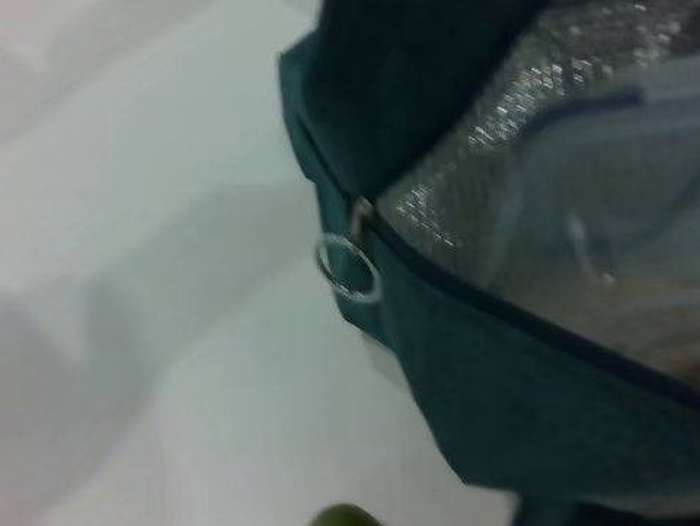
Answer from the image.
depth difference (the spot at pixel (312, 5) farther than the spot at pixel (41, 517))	20.1 cm
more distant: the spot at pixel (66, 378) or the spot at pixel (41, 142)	the spot at pixel (41, 142)
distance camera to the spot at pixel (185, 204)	46.6 cm
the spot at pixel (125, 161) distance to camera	49.3 cm
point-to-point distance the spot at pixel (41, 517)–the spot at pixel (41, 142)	23.5 cm
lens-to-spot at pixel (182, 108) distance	51.5 cm
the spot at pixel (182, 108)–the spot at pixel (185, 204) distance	7.8 cm
